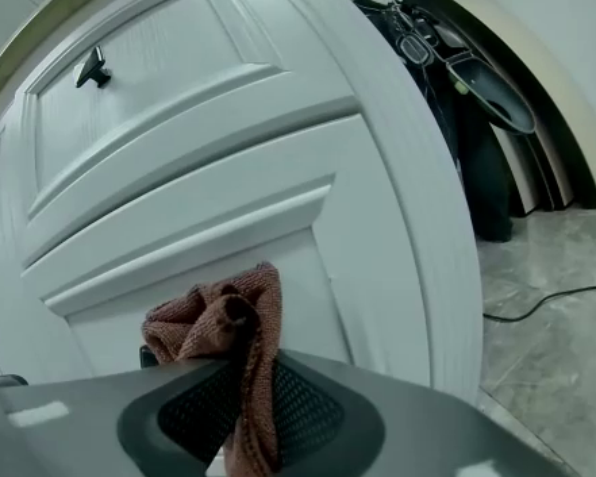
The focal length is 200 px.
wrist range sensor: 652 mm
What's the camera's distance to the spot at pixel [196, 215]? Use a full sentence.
In camera coordinates, the spot at pixel [196, 215] has a depth of 3.8 inches.
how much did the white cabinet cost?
can't tell from a photo
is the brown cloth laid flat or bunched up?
bunched up
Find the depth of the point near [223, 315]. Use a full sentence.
From the lens, the point near [223, 315] is about 3.2 inches away.
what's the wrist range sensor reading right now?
it's reading 652 mm.
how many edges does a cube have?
a cube has 12 edges.
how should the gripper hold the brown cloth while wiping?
firmly, with light, even pressure
